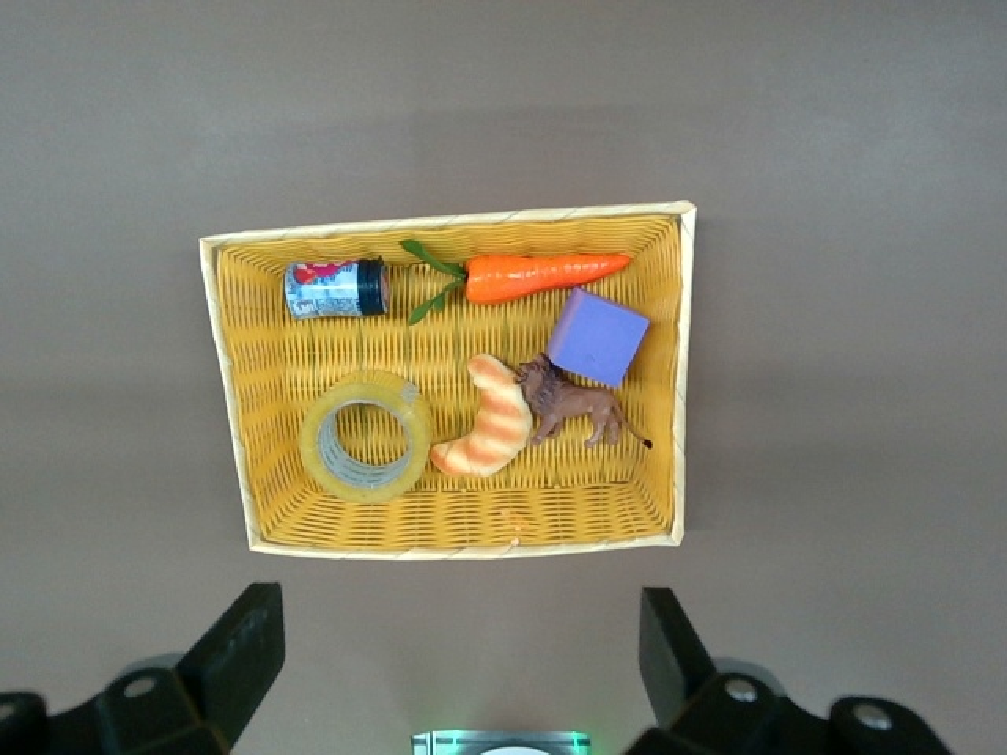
Question: Starting at the striped toy croissant in the picture, which horizontal direction leads away from the tape, right or left?
A. left
B. right
Answer: B.

Question: If a laser dot intended for the striped toy croissant fell on the tape, would the dot be off to the right or left of where it should be?
A. right
B. left
Answer: B.

